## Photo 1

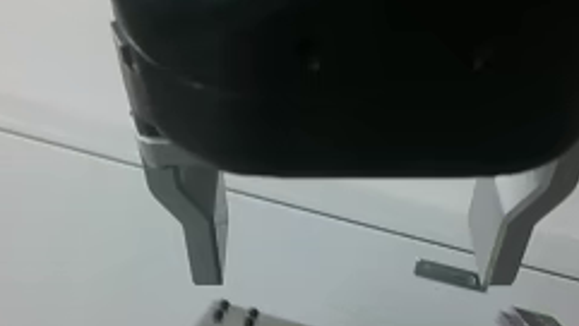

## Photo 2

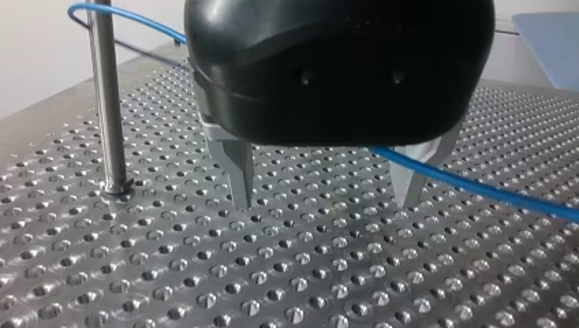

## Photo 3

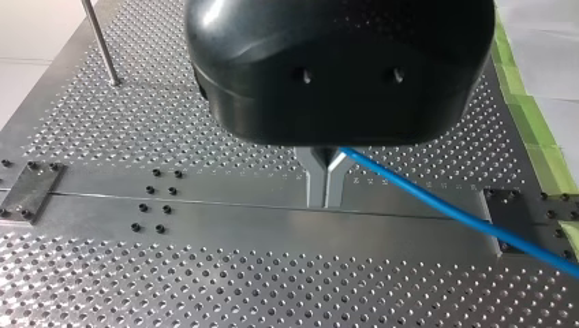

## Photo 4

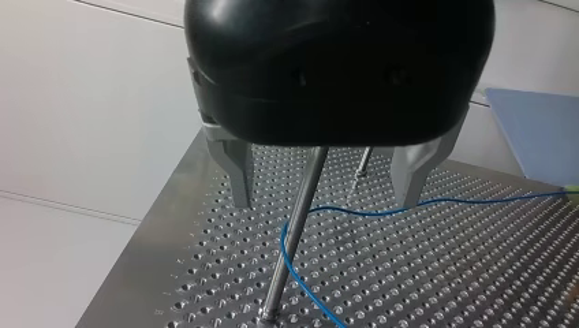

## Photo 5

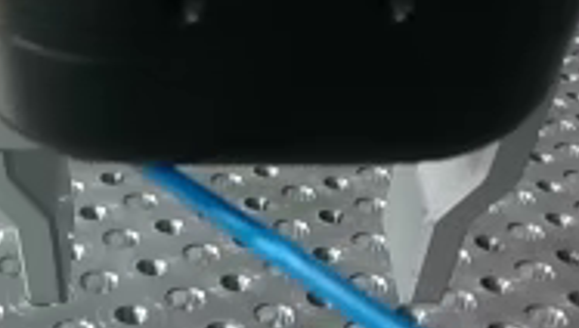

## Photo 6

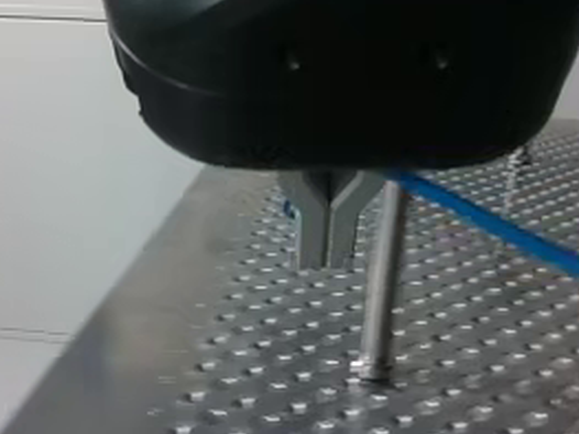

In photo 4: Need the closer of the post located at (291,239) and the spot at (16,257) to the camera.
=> The post located at (291,239).
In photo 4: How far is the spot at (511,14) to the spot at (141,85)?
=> Approximately 108.2 cm.
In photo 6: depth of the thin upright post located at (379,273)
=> Approximately 25.9 cm.
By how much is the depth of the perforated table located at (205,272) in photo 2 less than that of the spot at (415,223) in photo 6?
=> 22.6 cm.
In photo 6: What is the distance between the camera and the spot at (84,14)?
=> Approximately 117.1 cm.
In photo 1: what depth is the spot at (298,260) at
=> Approximately 117.2 cm.
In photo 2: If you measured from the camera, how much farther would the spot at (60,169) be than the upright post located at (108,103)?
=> Approximately 4.2 cm.
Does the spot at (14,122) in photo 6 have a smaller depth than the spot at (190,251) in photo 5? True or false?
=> False.
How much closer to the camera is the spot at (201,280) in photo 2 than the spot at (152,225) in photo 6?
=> 112.1 cm.
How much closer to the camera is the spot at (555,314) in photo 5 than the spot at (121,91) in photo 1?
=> 119.3 cm.
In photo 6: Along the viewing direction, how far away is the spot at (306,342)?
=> Approximately 29.7 cm.
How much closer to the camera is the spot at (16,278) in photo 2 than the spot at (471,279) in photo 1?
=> 95.0 cm.
